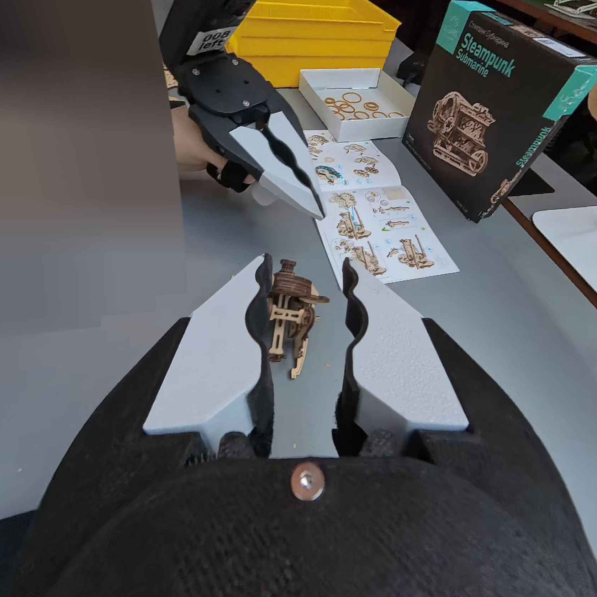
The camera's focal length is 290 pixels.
Q1. Check if the dark kit box near (495, 106) is closer to camera than the model near (292, 313). Answer yes or no.
A1. no

Q2. How far away from the viewer does the booklet near (377, 217) sit?
A2. 34.4 cm

Q3. Please tell me the depth of the spot at pixel (1, 405) as seen from the camera.
A3. 21.6 cm

Q4. Could you figure out which of the spot at pixel (271, 171) and the yellow bin near (314, 32) is farther away?
A4. the yellow bin near (314, 32)

Q5. am i right that the spot at pixel (491, 55) is further from camera than the spot at pixel (237, 549)
Answer yes or no.
A5. yes

